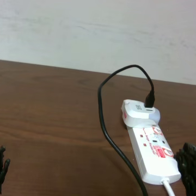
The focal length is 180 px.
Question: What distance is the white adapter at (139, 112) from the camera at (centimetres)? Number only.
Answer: 34.4

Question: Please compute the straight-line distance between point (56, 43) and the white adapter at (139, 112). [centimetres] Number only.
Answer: 36.6

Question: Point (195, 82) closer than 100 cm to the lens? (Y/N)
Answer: Y

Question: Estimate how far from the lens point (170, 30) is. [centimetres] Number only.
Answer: 55.4

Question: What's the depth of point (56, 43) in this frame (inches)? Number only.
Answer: 22.1

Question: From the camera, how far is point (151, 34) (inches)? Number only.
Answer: 21.9

